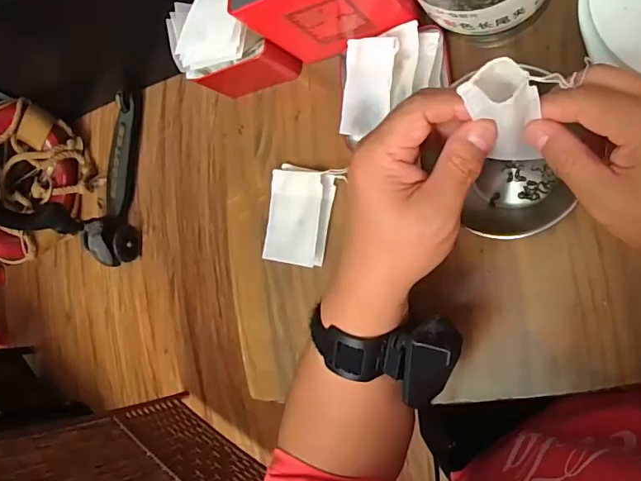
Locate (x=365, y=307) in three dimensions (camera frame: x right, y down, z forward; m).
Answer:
(0.027, 0.040, 0.309)

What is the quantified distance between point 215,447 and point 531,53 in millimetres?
1251

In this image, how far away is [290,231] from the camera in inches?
17.43

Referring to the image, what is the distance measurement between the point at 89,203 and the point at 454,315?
1676 millimetres

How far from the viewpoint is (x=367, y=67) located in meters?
0.385

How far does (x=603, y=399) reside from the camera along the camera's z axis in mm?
412

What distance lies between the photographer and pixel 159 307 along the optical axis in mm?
1539

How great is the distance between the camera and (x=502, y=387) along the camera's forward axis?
14.45 inches

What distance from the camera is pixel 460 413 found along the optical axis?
0.532 metres

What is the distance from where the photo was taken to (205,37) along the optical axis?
15.28 inches

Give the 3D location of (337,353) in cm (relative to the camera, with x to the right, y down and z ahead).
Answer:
(0.8, 7.2, 32.5)

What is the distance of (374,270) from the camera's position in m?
0.295

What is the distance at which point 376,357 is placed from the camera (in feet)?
1.065

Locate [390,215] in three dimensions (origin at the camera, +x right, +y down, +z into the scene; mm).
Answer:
(38, -14, 276)
